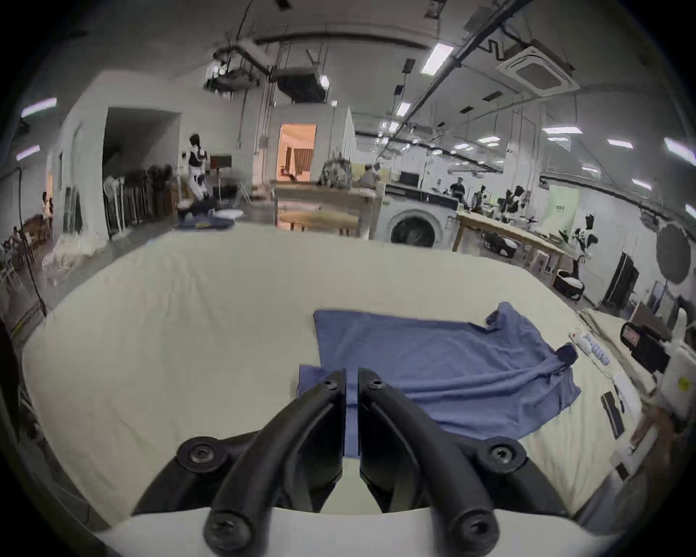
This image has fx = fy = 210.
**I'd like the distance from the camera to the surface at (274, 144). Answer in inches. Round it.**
207

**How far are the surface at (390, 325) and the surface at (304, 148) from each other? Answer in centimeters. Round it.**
668

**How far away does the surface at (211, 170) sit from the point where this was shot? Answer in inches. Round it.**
155

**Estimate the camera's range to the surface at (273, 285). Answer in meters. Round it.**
0.50

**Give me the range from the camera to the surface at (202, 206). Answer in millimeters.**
2738

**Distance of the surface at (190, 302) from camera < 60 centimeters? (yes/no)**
Yes.

